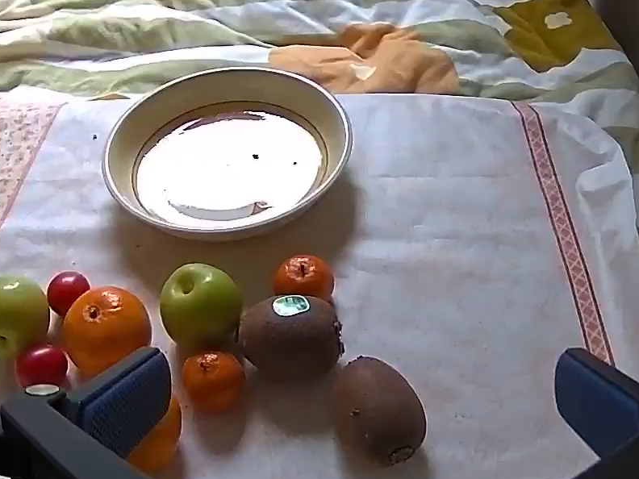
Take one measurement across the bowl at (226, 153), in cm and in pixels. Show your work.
True span: about 19.8 cm
Opposite edges: (104, 178), (350, 129)
Span in pixels = sqrt((350 - 104)^2 + (178 - 129)^2) = 251 px
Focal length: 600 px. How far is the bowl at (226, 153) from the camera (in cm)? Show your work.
Depth = focal length * true span / span in pixels = 600 * 19.8 / 251 = 47.3 cm
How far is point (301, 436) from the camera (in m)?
0.336
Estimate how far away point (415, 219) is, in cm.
45.6
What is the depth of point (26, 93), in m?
0.877
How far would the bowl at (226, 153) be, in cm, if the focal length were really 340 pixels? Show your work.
Depth = focal length * true span / span in pixels = 340 * 19.8 / 251 = 26.8 cm
